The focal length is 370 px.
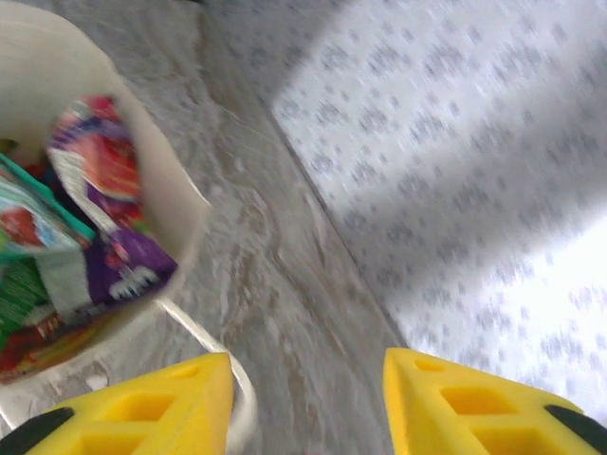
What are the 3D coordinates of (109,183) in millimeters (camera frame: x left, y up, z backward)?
(131, 30, -248)

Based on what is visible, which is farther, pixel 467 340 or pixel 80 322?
pixel 467 340

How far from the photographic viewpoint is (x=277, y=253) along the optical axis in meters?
0.57

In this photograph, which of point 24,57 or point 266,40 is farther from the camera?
point 266,40

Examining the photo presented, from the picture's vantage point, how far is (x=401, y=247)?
1.990 ft

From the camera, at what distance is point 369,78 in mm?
549

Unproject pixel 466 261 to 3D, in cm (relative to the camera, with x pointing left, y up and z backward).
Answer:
(-23.7, -4.9, -54.2)

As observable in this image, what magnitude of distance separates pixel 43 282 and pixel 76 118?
0.12 m

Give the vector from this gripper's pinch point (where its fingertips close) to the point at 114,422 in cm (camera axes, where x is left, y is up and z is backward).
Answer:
(3.4, 0.1, 2.9)

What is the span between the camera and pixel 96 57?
0.24 meters

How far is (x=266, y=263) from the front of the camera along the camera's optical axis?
549 millimetres

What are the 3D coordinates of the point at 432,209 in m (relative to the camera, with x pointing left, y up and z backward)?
(-0.191, 0.027, -0.551)

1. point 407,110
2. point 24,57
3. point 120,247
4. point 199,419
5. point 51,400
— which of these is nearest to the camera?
point 199,419

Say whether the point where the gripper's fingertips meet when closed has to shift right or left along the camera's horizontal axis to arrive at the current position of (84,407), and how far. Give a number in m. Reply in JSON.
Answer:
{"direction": "left", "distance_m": 0.040}

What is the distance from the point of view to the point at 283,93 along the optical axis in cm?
66.4

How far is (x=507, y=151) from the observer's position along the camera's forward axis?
1.511ft

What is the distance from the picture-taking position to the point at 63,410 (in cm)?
6.6

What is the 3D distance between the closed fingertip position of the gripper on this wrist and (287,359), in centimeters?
44.0

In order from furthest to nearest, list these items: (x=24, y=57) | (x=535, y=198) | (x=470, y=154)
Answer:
(x=470, y=154), (x=535, y=198), (x=24, y=57)

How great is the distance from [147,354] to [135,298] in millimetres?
213

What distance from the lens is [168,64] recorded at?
1.938ft

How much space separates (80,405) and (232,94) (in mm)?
648

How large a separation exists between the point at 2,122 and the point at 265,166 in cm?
38.8

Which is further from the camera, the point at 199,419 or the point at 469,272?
the point at 469,272

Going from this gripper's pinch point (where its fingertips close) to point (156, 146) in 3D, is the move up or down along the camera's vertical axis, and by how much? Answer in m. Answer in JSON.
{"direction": "up", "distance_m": 0.089}

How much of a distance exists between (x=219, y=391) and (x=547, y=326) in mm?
548

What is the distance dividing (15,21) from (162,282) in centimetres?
17.8
